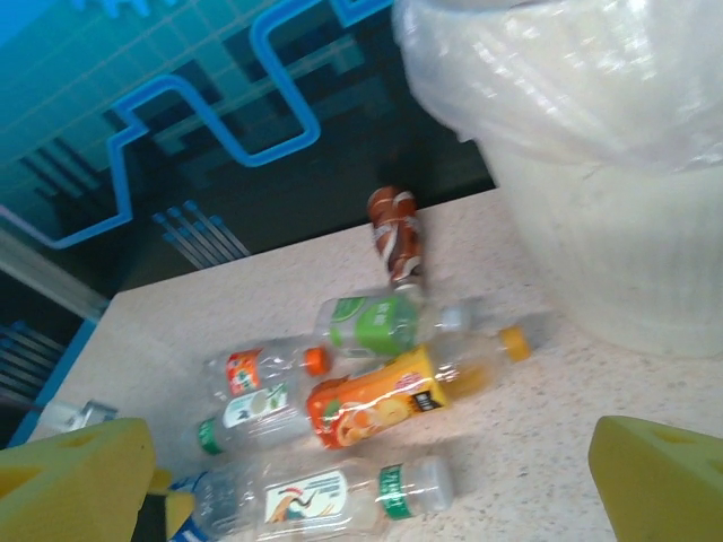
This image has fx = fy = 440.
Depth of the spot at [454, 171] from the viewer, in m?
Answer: 0.562 m.
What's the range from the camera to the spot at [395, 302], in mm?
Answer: 446 mm.
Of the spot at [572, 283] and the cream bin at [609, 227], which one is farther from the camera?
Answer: The spot at [572, 283].
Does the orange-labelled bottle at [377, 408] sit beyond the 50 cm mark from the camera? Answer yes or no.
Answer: No.
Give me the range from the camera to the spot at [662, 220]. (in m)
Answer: 0.234 m.
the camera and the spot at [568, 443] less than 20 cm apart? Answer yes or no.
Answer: No.
